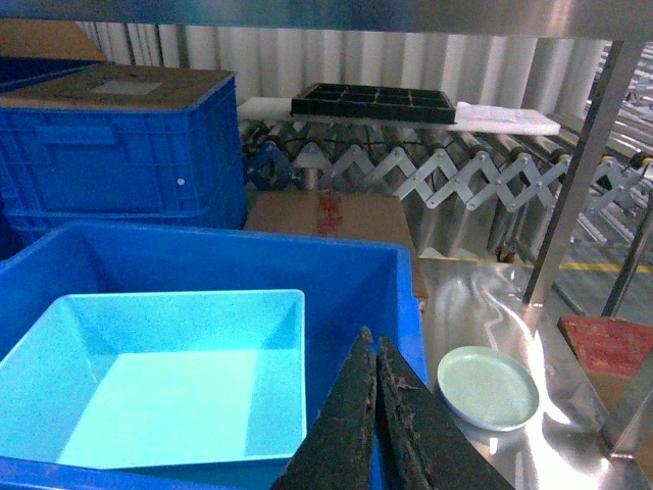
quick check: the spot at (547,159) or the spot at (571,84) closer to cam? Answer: The spot at (547,159)
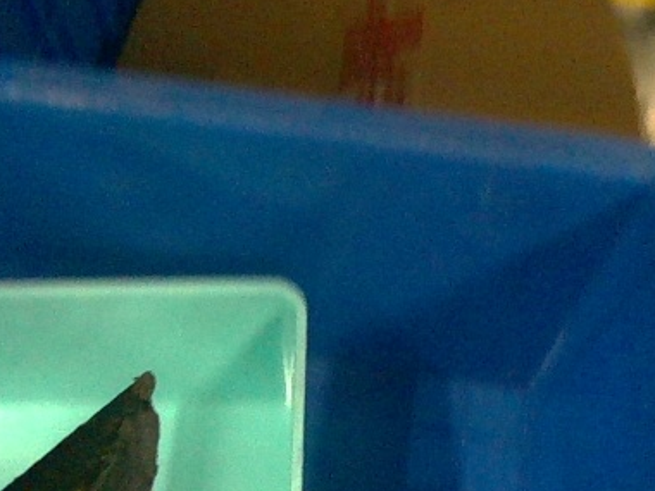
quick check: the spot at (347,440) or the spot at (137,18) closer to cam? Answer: The spot at (347,440)
